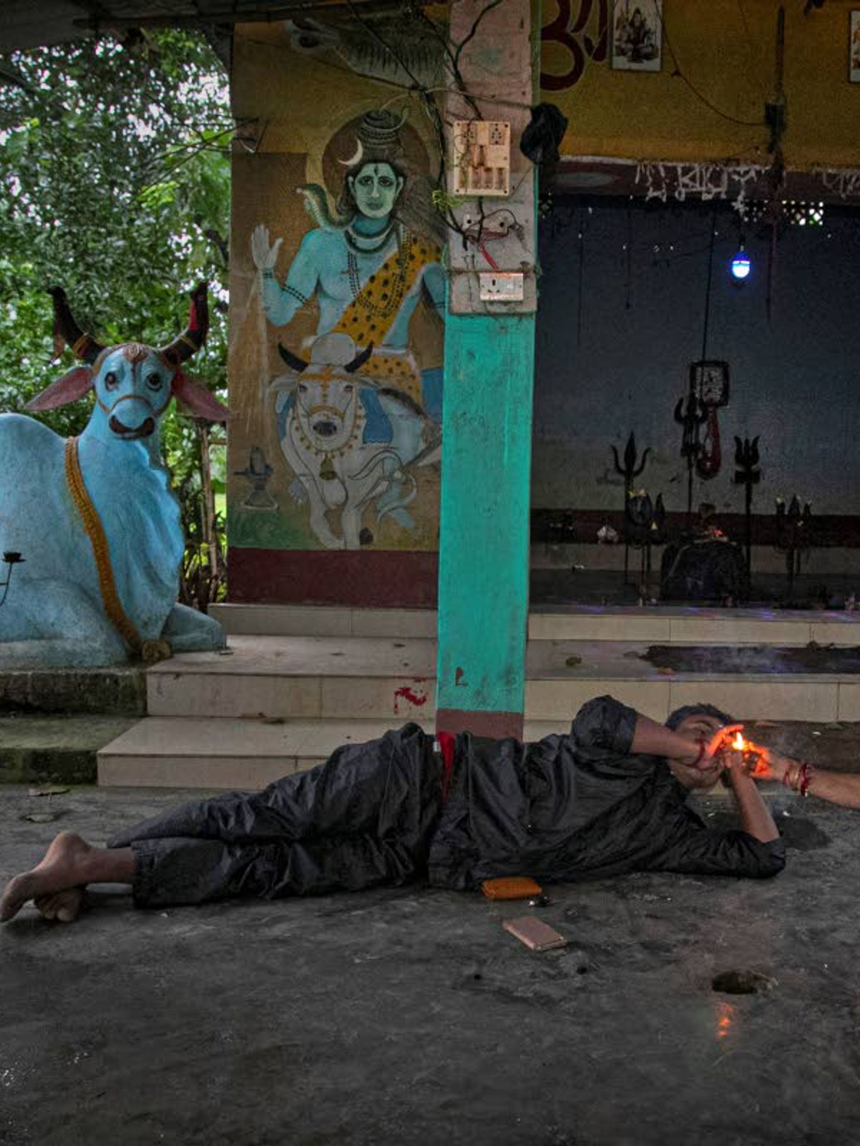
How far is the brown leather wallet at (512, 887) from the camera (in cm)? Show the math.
Endpoints: (481, 890), (541, 887)
True size ~ 22.3 cm
Size in pixels = sqrt((541 - 481)**2 + (890 - 887)**2) = 60 px
Focal length ~ 1140 px
Distance from the camera = focal length * true size / size in pixels = 1140 * 22.3 / 60 = 423.7 cm
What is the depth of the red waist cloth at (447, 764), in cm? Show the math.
Endpoints: (446, 731), (446, 796)
True size ~ 24.8 cm
Size in pixels = 796 - 731 = 65 px
Distance from the camera = focal length * true size / size in pixels = 1140 * 24.8 / 65 = 435.0 cm
